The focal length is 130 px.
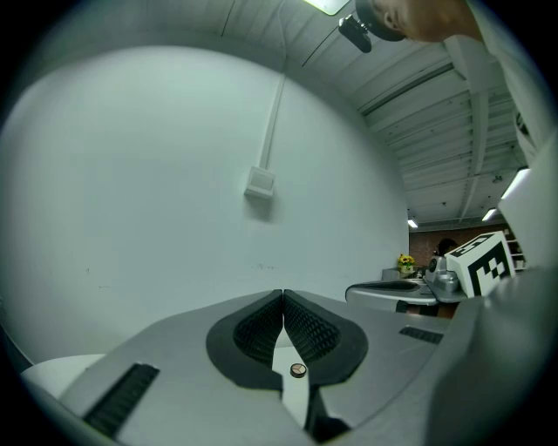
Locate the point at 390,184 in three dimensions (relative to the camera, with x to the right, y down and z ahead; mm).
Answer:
(1110, -403, 1082)

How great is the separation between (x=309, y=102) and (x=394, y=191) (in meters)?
1.222

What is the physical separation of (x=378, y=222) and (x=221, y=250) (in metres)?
1.019

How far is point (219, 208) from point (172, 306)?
0.324 m

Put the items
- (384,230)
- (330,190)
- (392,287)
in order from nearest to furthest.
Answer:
(392,287) < (330,190) < (384,230)

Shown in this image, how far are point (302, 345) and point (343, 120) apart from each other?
121.7 cm

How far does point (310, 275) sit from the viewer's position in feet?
1.656

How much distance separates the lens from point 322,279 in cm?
53.2

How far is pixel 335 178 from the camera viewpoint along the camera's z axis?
633 millimetres

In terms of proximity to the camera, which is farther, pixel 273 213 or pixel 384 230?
pixel 384 230

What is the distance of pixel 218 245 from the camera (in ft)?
1.187

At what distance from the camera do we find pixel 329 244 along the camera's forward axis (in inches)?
22.36

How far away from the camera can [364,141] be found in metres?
0.902

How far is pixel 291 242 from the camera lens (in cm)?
47.7

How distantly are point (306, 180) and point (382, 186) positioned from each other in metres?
0.884

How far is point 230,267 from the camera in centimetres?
37.1

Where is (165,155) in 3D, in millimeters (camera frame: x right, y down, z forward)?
(-356, -211, 302)

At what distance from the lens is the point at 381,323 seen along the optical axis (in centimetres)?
4.9

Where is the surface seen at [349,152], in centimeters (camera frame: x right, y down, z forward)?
(44.6, -46.3, 74.1)

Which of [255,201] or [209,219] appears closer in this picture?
[209,219]

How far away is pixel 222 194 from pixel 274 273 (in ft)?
1.015

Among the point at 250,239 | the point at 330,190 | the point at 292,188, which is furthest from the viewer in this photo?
the point at 330,190

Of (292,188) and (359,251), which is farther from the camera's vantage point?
(359,251)
